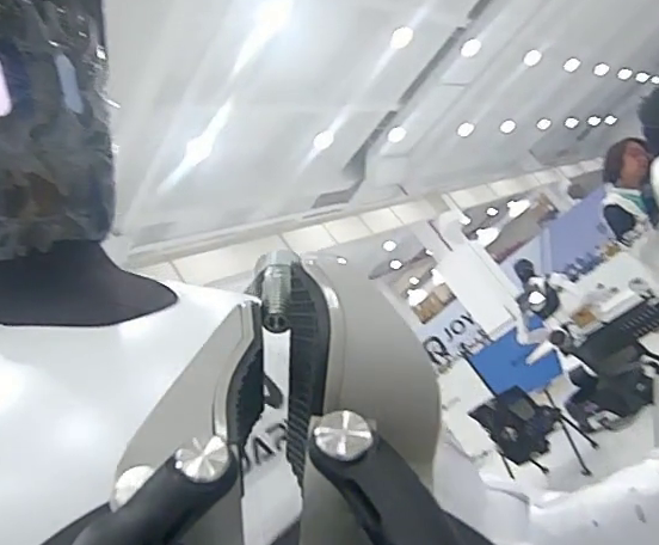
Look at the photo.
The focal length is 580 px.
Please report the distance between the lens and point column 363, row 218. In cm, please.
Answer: 718.6 cm
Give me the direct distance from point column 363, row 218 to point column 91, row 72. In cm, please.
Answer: 688.4 cm
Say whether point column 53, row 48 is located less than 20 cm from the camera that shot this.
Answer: Nope
